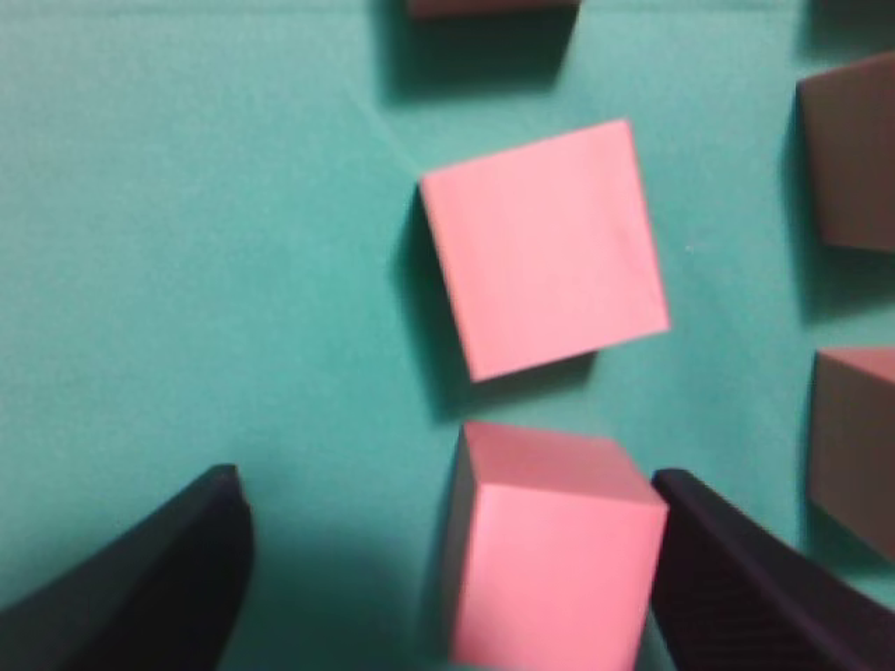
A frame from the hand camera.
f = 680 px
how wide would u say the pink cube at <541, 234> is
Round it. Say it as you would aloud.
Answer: three centimetres
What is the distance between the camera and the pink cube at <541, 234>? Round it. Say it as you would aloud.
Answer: ten centimetres
